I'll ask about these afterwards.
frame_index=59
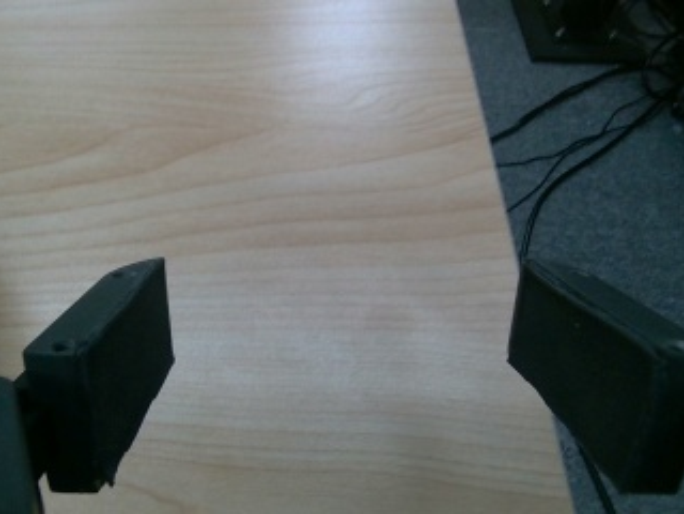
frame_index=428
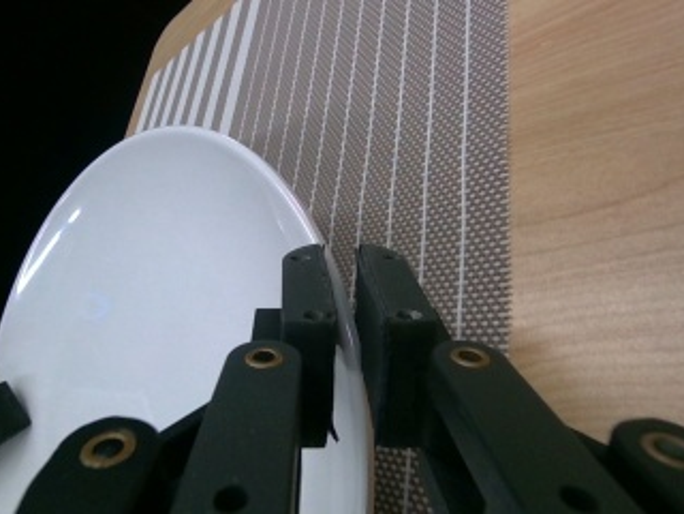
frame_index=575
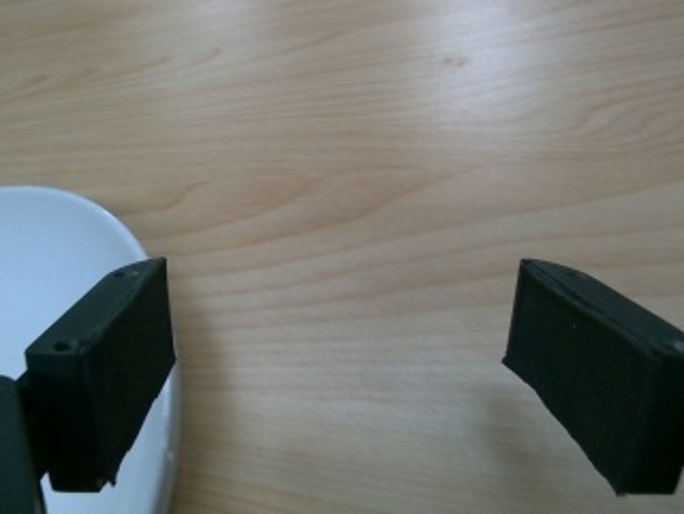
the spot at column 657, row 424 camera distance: 6.8 centimeters
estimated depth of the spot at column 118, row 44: 27.3 centimeters
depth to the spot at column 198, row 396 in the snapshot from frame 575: 14.1 centimeters
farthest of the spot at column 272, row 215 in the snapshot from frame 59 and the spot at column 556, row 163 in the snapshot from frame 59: the spot at column 556, row 163 in the snapshot from frame 59
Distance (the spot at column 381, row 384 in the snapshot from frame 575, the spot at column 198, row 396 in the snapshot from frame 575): 5.7 centimeters
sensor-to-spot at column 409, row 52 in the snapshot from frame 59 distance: 21.3 centimeters
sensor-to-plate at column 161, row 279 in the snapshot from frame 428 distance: 18.4 centimeters
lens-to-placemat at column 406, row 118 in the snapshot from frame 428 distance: 16.3 centimeters
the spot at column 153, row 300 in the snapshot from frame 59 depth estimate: 8.5 centimeters
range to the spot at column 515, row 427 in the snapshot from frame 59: 13.7 centimeters
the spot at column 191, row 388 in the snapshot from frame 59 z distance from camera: 13.5 centimeters
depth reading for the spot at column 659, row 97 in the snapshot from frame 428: 11.2 centimeters
